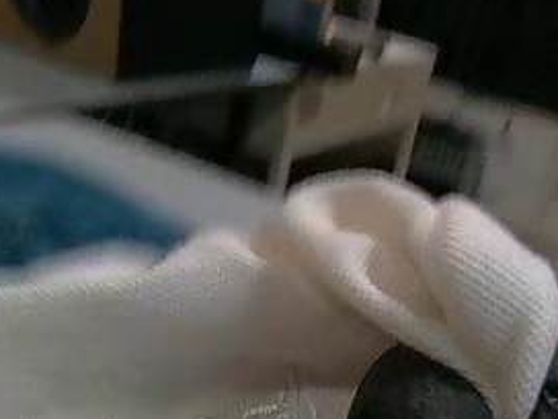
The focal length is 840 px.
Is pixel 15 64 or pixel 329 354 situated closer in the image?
pixel 329 354

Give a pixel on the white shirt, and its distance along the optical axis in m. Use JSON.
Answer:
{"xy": [435, 274], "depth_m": 0.080}

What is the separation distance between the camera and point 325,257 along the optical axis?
9.3cm

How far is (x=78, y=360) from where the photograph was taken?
0.12 m

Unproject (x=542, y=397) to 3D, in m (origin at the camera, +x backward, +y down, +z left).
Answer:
(-0.070, 0.017, -0.023)

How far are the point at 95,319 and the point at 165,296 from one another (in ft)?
0.04

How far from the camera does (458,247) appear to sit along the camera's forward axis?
79mm

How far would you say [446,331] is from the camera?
0.255 ft

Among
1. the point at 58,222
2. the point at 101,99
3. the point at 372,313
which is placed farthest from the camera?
the point at 101,99

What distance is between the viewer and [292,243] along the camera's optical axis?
0.325ft

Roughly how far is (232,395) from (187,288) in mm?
15

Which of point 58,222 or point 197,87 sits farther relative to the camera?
point 197,87

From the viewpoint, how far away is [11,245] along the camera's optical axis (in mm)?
265

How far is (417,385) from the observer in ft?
0.24

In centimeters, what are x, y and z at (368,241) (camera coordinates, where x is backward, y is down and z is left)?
(-9.1, 0.4, -1.0)

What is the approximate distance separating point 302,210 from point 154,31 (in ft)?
2.79

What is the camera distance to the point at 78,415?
4.54 inches
